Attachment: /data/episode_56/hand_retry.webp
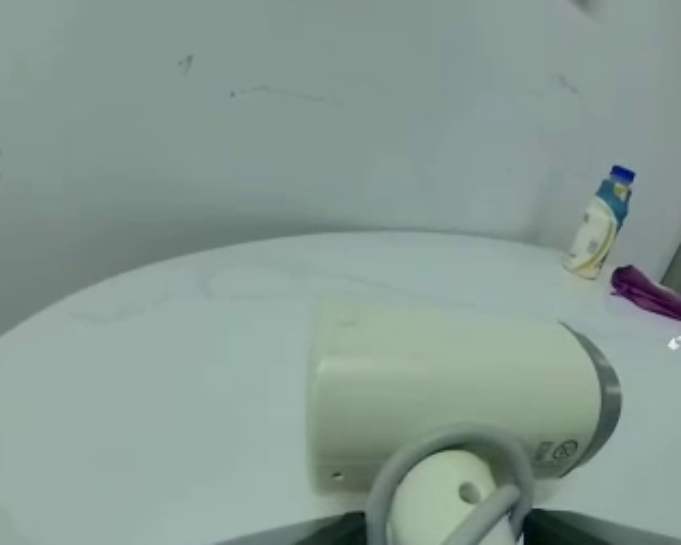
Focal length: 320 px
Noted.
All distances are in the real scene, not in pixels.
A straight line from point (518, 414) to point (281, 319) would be 23.3 cm long.
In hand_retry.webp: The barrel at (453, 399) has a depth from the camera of 8.0 cm.
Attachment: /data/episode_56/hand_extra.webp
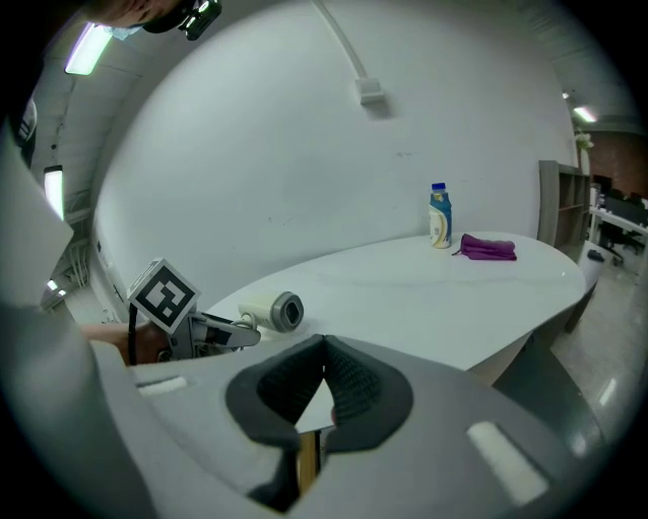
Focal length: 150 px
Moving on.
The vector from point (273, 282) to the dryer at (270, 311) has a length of 33.7 cm.
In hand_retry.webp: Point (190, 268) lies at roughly 37.7 cm from the camera.
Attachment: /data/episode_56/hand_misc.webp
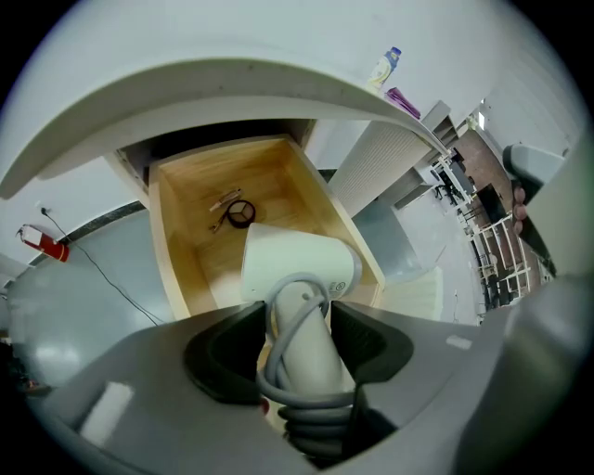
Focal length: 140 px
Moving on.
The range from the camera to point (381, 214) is 122.9 cm.
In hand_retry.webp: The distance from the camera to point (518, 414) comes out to 8.0 cm.
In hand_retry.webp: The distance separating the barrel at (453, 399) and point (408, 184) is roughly 47.9 cm.
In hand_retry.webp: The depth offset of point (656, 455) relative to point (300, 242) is -32.1 cm.
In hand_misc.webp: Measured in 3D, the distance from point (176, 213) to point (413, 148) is 73.5 cm.
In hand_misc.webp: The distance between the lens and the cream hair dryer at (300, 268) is 9.2 cm.
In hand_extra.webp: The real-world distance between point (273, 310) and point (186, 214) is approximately 87.6 cm.
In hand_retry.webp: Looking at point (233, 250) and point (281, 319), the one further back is point (233, 250).
